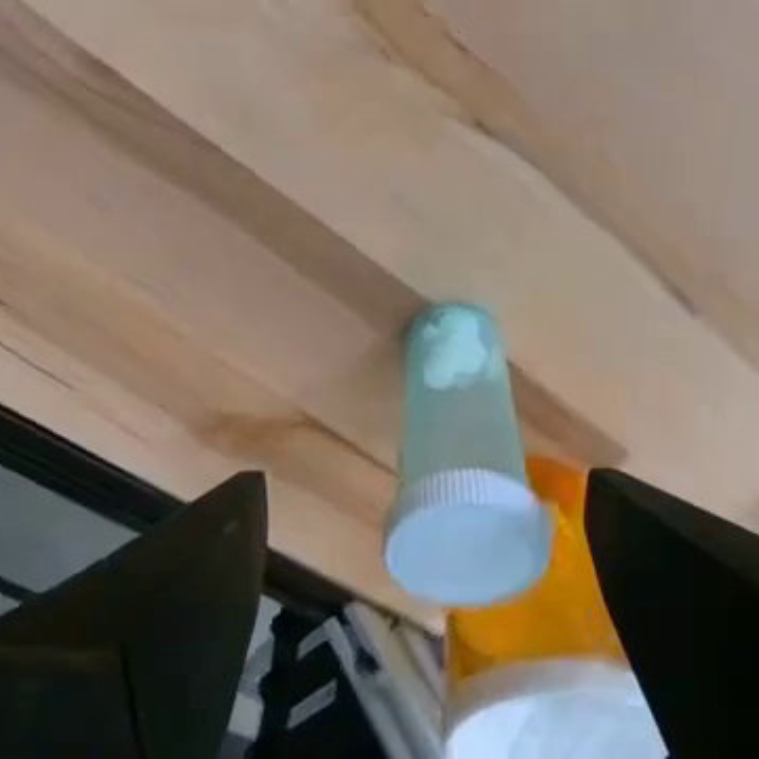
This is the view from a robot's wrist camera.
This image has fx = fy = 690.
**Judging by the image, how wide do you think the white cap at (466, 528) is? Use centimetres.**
2.6cm.

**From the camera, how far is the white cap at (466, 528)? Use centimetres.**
10.8cm.

